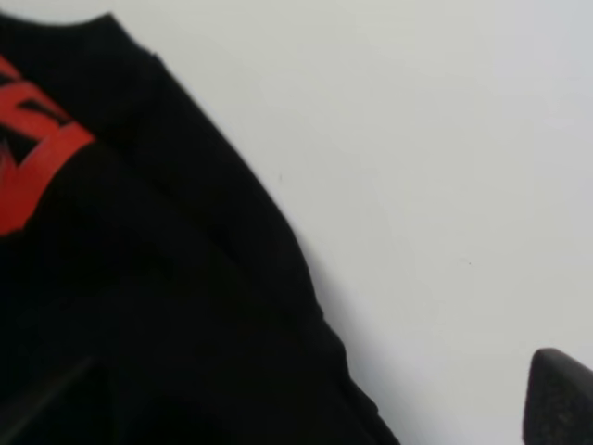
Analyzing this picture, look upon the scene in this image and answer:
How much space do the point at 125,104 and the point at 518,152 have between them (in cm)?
15.1

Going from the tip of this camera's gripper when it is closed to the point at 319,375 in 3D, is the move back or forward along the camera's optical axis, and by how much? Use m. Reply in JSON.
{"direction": "forward", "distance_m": 0.068}

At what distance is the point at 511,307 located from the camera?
21.0 centimetres

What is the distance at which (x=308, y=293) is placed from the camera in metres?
0.196

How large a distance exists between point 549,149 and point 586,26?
2.46 inches

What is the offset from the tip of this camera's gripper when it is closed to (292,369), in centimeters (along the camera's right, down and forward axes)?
(-0.5, 1.7, 6.6)

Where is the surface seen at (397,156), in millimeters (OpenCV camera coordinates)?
(39, -27, 213)

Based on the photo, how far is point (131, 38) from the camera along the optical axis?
0.662 feet

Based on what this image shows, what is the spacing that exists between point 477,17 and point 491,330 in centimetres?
12.7

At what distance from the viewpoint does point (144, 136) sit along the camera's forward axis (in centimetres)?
19.7

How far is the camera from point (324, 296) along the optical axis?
197 mm

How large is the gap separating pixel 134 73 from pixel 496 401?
173 millimetres

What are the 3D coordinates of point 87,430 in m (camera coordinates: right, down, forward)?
(-0.040, 0.039, 0.108)

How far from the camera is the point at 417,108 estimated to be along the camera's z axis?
219 mm

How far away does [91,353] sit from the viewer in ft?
0.570

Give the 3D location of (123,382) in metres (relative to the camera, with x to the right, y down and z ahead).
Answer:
(-0.052, 0.048, 0.172)

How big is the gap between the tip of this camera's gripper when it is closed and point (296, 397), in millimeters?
68

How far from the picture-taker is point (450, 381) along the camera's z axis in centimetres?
19.8

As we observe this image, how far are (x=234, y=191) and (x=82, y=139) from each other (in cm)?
5.3

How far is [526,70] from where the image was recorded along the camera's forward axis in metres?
0.232

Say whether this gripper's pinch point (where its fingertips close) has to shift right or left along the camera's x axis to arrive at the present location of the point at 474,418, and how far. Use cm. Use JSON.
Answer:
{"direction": "right", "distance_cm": 5.8}

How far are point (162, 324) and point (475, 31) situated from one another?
16.9 centimetres
